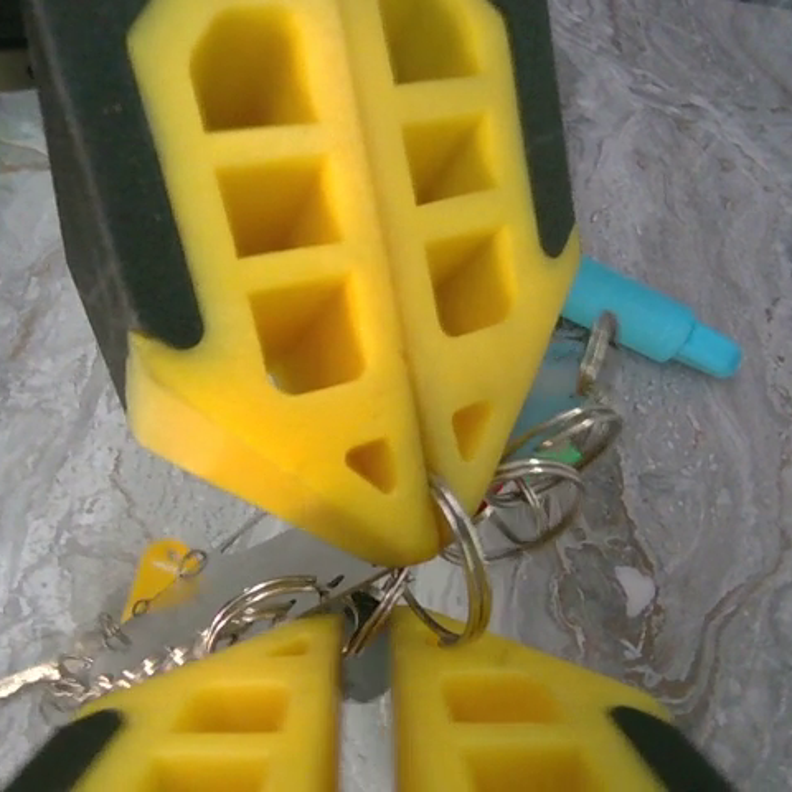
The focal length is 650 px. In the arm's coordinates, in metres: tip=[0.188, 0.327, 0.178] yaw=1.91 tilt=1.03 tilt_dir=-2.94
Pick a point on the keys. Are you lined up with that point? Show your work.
Keys: at (27, 678)
Where the gripper would land, going straight down: (367, 640)
Gap right in the picture: about -0.082 m
Gap up in the picture: about 0.017 m (as if seen from straight overhead; perspective puts the point's pixel below the landing spot)
Picture right, in the arm's axes = (cos(yaw), sin(yaw)) = (cos(1.91), sin(1.91)) = (-0.333, 0.943)
Picture up, in the arm's axes = (-sin(yaw), cos(yaw)) = (-0.943, -0.333)
Move = gap right * picture right + gap up * picture up = -0.082 * (-0.333, 0.943) + 0.017 * (-0.943, -0.333) = (0.011, -0.083) m
Goal = tip + move = (0.188, 0.327) + (0.011, -0.083) = (0.199, 0.244) m
Distance to move = sqrt(0.011^2 + (-0.083)^2) = 0.084 m
Lined up (within 0.02 m)? 0.084 >= 0.02, so no
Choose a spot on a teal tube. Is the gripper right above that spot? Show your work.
Teal tube: at (650, 324)
Where the gripper would land, going straight down: (367, 640)
Gap right in the picture: about 0.180 m
Gap up in the picture: about 0.186 m
Picture right, in the arm's axes = (cos(yaw), sin(yaw)) = (cos(1.91), sin(1.91)) = (-0.333, 0.943)
Picture up, in the arm's axes = (-sin(yaw), cos(yaw)) = (-0.943, -0.333)
Move = gap right * picture right + gap up * picture up = 0.180 * (-0.333, 0.943) + 0.186 * (-0.943, -0.333) = (-0.235, 0.108) m
Goal = tip + move = (0.188, 0.327) + (-0.235, 0.108) = (-0.047, 0.435) m
Distance to move = sqrt((-0.235)^2 + 0.108^2) = 0.259 m
Lined up (within 0.02 m)? 0.259 >= 0.02, so no
